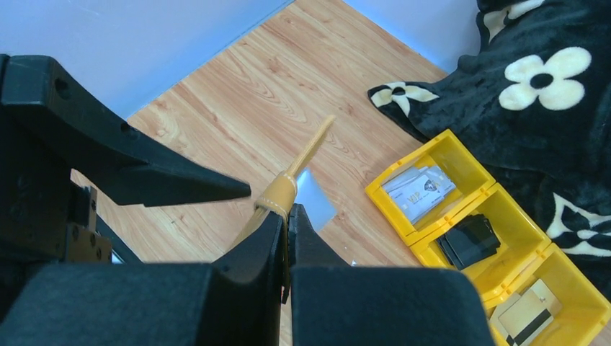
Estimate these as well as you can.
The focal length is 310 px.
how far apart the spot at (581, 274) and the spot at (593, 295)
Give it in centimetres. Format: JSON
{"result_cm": 3.3}
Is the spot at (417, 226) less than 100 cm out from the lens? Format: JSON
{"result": true}
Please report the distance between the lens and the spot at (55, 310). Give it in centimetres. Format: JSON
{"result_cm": 3.1}
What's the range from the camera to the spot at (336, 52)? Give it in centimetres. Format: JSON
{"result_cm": 68.9}
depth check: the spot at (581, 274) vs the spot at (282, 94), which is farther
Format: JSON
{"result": "spot at (282, 94)"}
